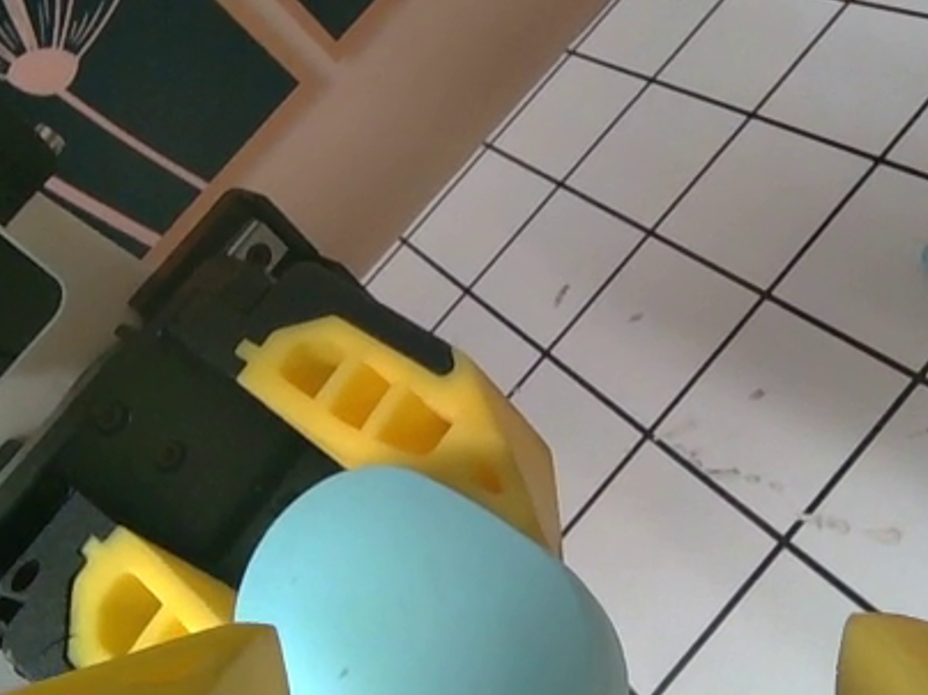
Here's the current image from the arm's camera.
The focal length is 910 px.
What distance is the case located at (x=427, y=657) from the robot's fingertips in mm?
Approx. 28 mm
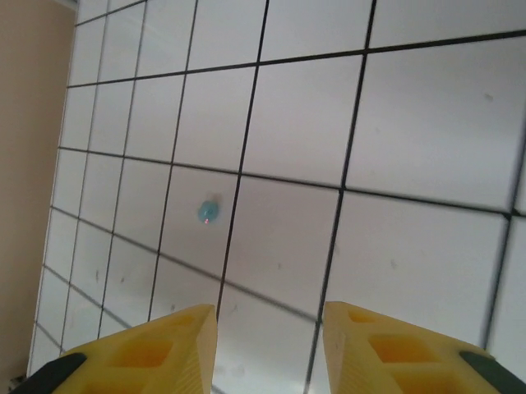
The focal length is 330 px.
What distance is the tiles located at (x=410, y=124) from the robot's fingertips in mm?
Approx. 172 mm
